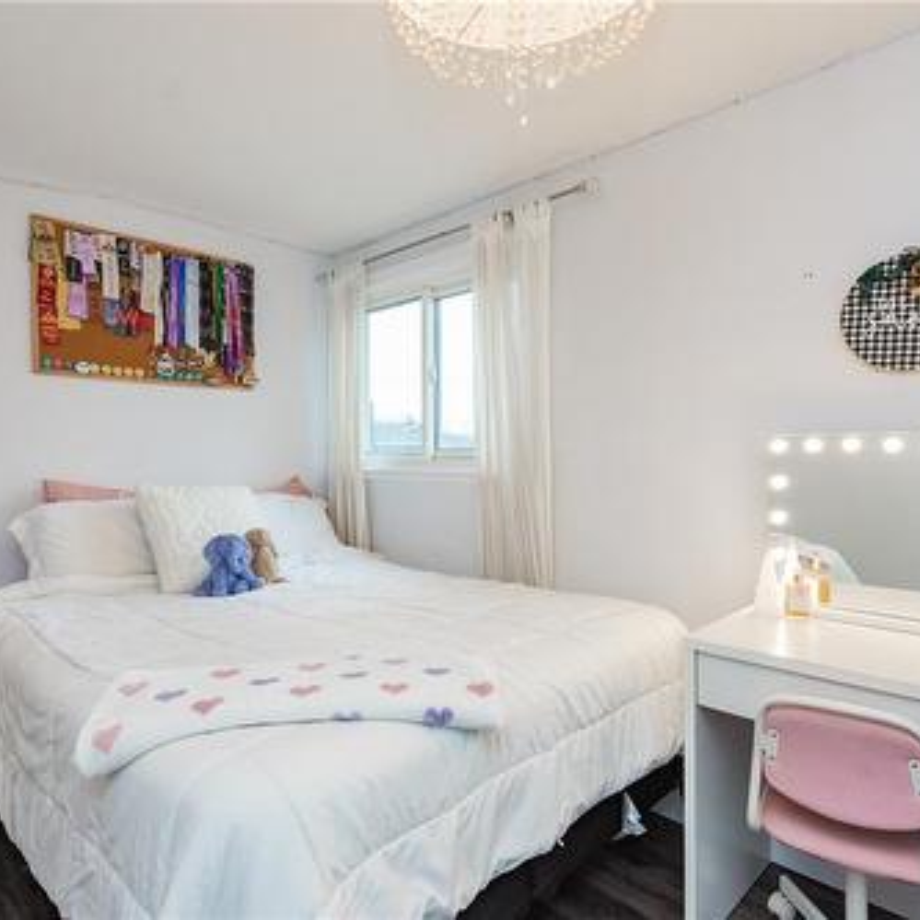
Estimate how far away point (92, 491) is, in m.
2.652
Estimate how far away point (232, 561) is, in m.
2.396
